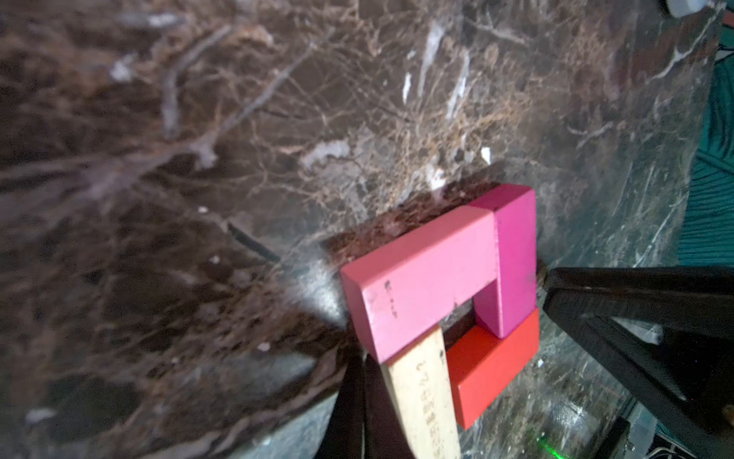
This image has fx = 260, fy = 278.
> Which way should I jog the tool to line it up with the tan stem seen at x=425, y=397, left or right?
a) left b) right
b
